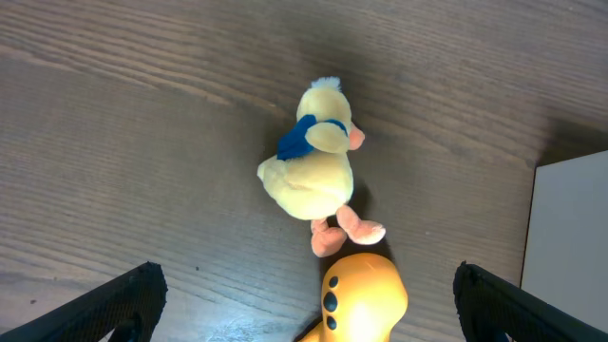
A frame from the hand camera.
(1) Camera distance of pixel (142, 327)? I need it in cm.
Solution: Roughly 8.5 centimeters
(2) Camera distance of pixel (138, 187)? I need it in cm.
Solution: Roughly 28.3 centimeters
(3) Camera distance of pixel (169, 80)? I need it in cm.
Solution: Roughly 30.3 centimeters
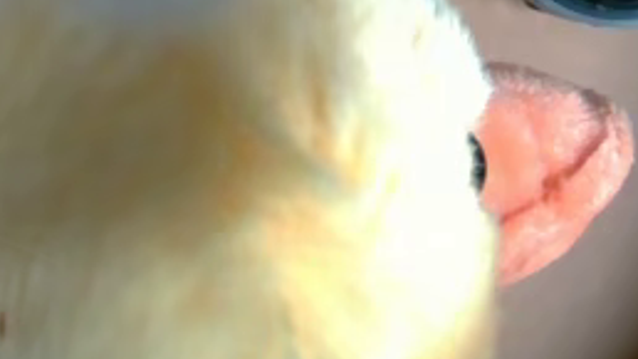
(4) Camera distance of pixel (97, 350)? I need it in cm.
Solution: Roughly 5.2 centimeters
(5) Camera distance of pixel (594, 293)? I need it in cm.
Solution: Roughly 19.6 centimeters
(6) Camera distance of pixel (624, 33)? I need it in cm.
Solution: Roughly 18.4 centimeters
